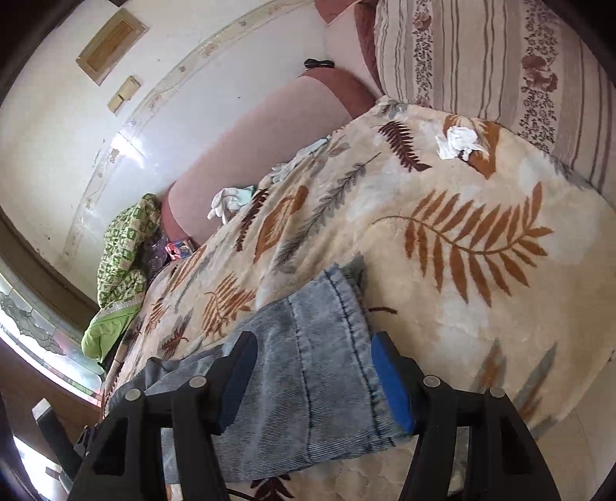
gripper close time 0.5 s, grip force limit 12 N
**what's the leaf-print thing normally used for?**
keeping warm or covering a seat

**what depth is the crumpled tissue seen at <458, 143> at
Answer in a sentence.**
The crumpled tissue seen at <458, 143> appears at a camera distance of 8.6 inches.

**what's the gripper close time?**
The gripper close time is 0.5 s.

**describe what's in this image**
A wide-angle wrist view shows two dark gripper fingers over a grey-blue garment on a leaf-patterned blanket, with cushions, crumpled white items and a pale wall around it.

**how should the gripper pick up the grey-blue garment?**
Pinch a raised fold of the fabric and lift slowly so it doesn't drag the bedding underneath along with it.

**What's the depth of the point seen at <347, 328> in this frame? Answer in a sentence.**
The point seen at <347, 328> sits 7.5 inches from the camera.

